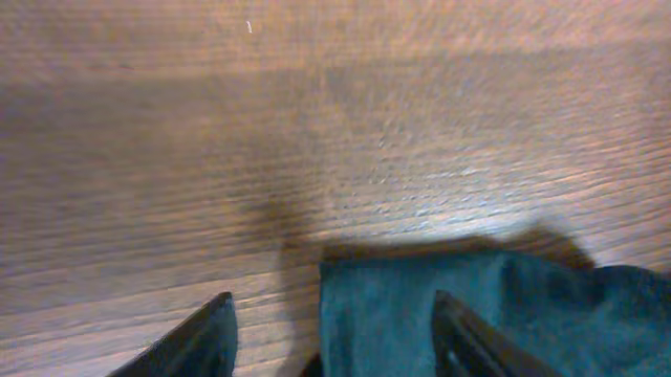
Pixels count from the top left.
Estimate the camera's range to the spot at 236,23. About 115 mm
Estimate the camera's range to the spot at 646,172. About 158 mm
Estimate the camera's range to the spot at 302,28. About 120 mm
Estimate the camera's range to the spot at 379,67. About 127 mm
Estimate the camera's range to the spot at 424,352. About 124 mm
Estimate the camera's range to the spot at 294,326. About 122 mm
